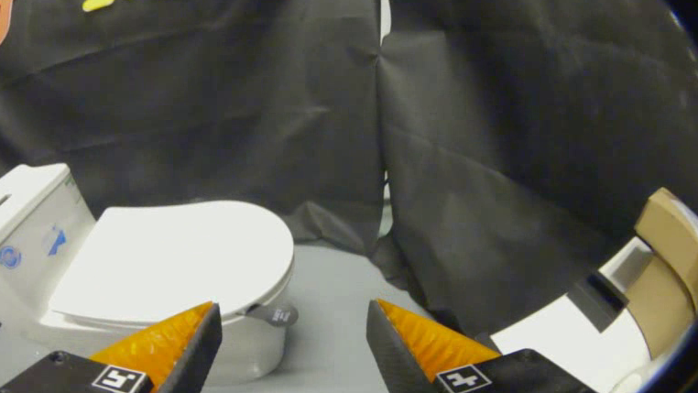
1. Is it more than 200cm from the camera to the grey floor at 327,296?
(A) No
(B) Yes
(A) No
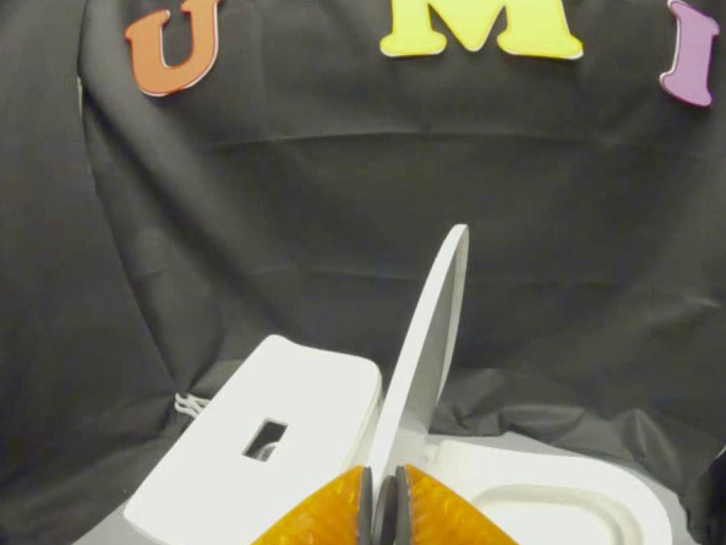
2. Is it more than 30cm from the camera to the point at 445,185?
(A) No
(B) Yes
(B) Yes
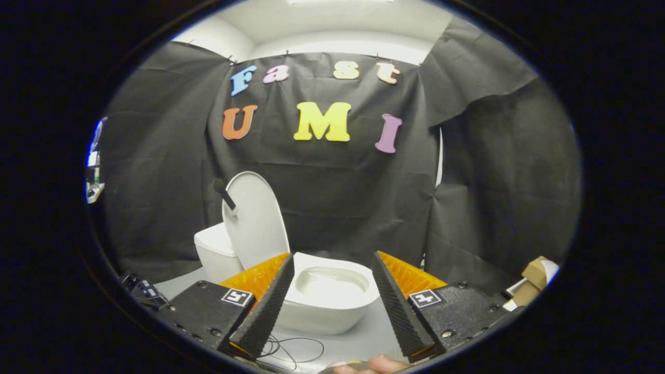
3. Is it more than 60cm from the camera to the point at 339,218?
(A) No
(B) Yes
(B) Yes
